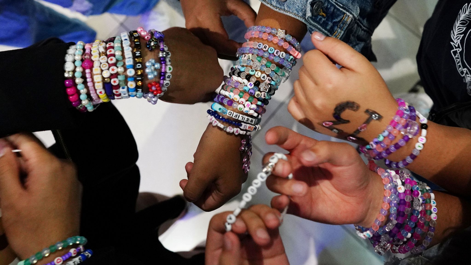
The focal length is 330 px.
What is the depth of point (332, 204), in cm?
43.2
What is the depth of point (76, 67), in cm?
41.3
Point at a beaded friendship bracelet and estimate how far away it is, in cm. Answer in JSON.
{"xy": [254, 187], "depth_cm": 36.1}
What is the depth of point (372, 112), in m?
0.410
